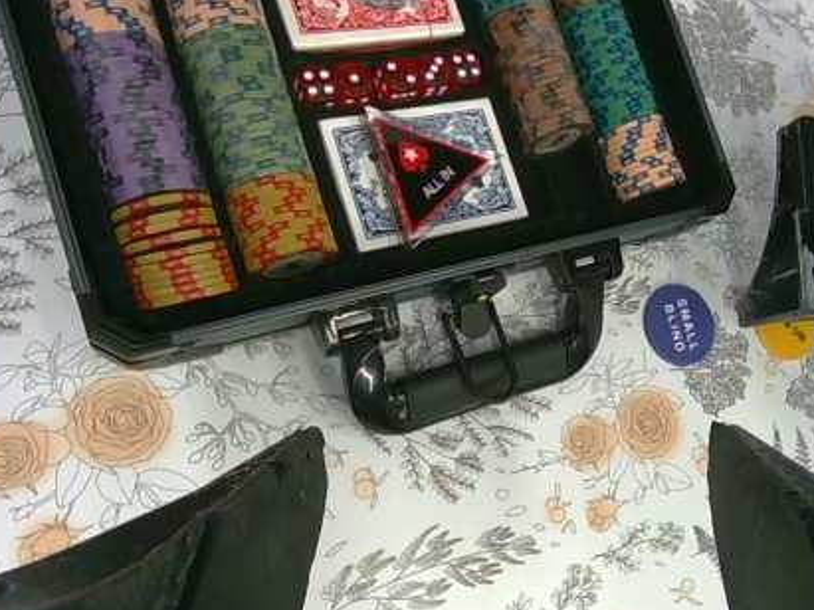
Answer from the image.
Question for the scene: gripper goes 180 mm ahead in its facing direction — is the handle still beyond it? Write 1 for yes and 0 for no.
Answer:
0
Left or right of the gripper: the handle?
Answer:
left
